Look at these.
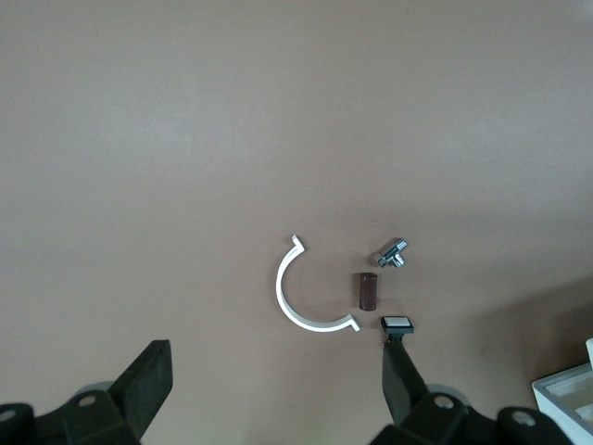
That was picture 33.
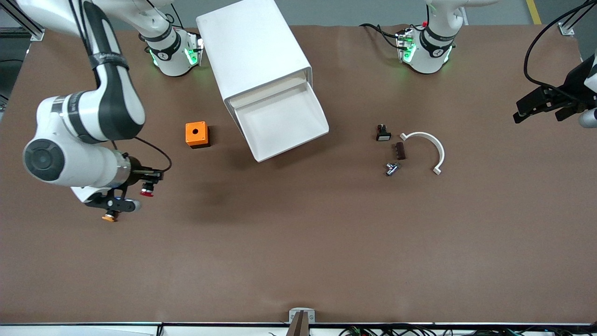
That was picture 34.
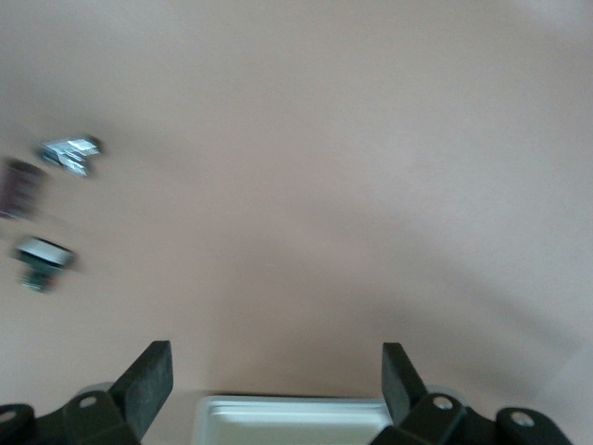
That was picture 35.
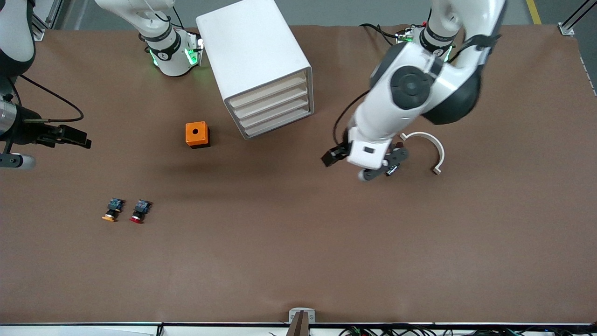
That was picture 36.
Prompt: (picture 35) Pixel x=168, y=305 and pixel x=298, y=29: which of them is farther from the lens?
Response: Looks like pixel x=168, y=305.

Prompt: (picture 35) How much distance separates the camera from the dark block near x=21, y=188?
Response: The depth is 0.386 m.

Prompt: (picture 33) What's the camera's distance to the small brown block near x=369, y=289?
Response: About 0.611 m.

